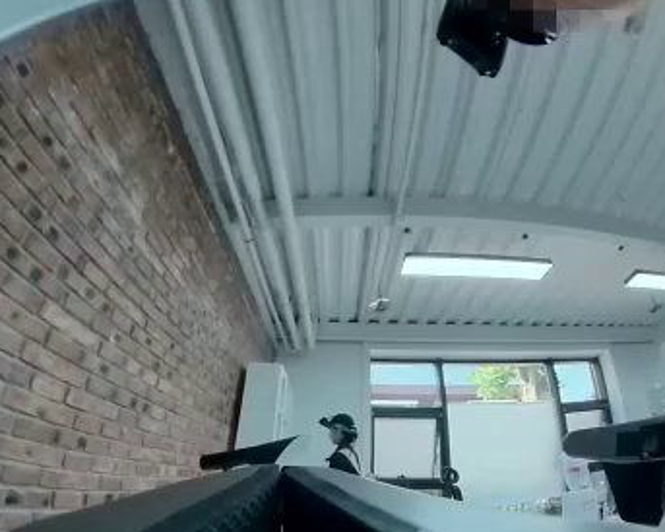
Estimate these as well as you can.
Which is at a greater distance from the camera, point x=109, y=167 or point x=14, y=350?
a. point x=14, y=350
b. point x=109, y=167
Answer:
b
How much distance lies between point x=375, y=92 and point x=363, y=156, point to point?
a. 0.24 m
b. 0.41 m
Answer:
b
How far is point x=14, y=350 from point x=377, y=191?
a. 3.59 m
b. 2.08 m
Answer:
b
